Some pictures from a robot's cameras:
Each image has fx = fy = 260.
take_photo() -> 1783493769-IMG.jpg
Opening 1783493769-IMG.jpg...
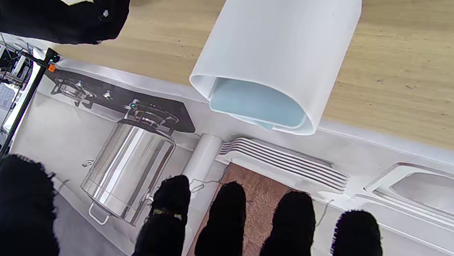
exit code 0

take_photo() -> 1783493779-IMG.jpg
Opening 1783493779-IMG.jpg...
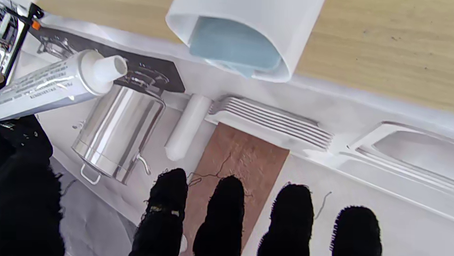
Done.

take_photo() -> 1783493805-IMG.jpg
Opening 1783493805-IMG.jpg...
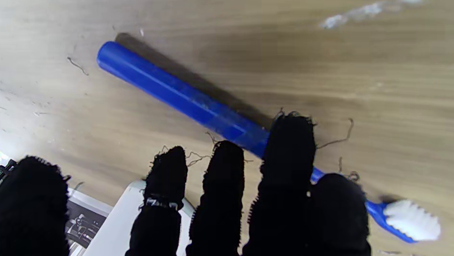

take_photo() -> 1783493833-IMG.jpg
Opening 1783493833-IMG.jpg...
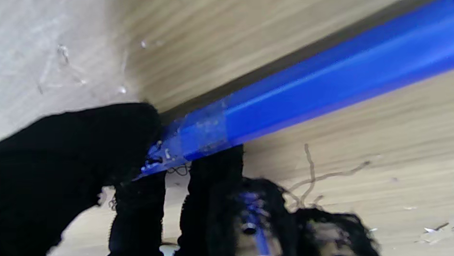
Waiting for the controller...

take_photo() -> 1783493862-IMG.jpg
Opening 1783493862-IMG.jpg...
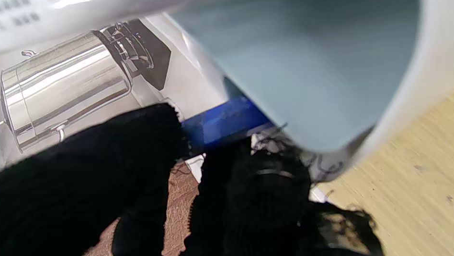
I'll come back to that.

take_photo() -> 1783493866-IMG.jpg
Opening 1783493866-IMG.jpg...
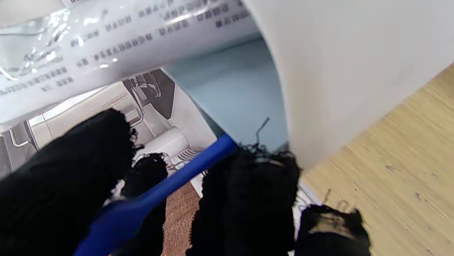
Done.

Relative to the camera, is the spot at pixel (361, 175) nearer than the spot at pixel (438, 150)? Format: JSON {"value": false}
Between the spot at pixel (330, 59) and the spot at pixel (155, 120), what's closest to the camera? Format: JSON {"value": "spot at pixel (330, 59)"}
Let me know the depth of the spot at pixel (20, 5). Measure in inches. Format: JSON {"value_in": 31.3}
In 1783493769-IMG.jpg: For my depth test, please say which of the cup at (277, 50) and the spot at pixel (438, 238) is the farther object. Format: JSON {"value": "spot at pixel (438, 238)"}
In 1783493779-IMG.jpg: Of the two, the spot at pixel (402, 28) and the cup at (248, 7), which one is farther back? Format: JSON {"value": "spot at pixel (402, 28)"}
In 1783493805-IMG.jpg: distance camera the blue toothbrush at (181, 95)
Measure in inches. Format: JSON {"value_in": 4.8}
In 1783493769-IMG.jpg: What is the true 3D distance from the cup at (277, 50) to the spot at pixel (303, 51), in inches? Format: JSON {"value_in": 0.7}
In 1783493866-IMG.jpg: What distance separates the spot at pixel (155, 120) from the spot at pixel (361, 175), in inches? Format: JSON {"value_in": 15.8}
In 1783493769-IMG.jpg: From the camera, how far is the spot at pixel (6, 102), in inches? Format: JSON {"value_in": 164.5}
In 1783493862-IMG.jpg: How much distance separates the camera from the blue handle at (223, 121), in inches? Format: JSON {"value_in": 3.8}
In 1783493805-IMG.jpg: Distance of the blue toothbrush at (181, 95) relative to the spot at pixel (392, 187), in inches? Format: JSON {"value_in": 4.2}
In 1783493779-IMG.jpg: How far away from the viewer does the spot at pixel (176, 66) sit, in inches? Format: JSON {"value_in": 26.7}
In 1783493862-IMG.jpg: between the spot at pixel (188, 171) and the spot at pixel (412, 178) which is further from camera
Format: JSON {"value": "spot at pixel (188, 171)"}
